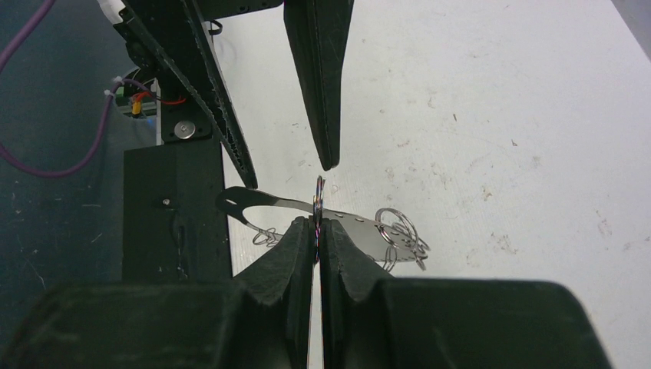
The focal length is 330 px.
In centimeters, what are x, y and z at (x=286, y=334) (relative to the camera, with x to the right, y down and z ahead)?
(-0.8, 3.2, 7.1)

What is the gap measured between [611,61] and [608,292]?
0.38 m

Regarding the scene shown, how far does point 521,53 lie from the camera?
545mm

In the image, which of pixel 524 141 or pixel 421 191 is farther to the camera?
pixel 524 141

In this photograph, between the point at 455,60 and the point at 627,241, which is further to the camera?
the point at 455,60

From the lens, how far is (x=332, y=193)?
0.45 metres

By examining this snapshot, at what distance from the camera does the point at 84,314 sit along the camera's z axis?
3.2 centimetres

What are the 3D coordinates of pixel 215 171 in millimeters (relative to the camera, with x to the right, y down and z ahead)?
(-148, -18, 457)

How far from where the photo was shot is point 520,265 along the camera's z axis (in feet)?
1.39

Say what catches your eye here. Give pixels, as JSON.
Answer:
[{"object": "small wire ring", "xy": [319, 192]}]

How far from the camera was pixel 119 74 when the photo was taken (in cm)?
50.9

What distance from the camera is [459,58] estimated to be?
0.54 meters

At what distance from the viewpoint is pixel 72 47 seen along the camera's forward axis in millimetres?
526

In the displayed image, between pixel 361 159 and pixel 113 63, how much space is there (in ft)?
1.36

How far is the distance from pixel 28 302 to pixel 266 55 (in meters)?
0.46

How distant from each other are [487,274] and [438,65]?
324 millimetres

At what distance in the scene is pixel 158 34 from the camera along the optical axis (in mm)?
100

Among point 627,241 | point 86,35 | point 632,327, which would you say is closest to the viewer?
point 632,327
